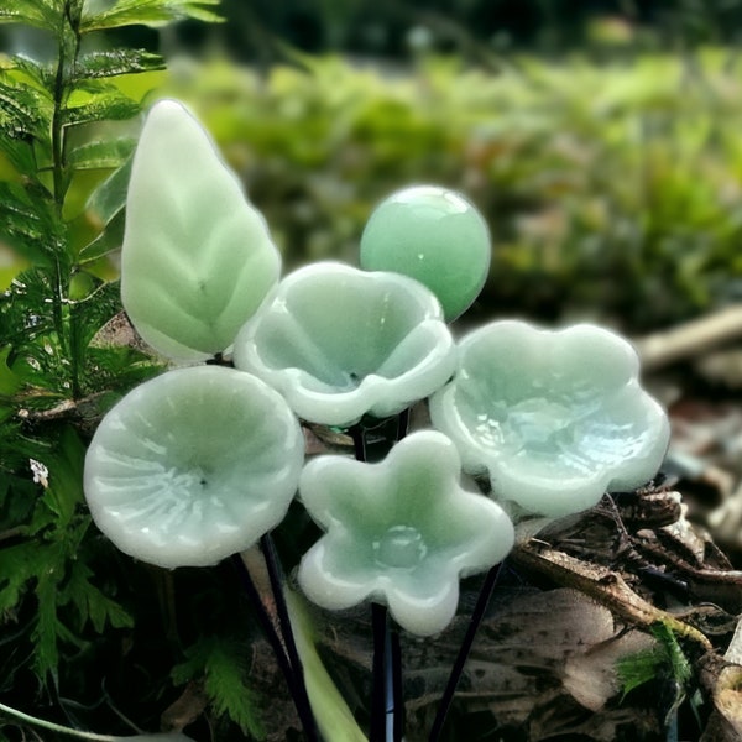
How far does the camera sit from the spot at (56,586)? approx. 17.5 centimetres
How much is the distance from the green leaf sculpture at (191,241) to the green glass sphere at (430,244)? approx. 2.6 centimetres
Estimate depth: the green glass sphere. approx. 16.8 centimetres
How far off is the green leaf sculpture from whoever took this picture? approx. 15.5 centimetres
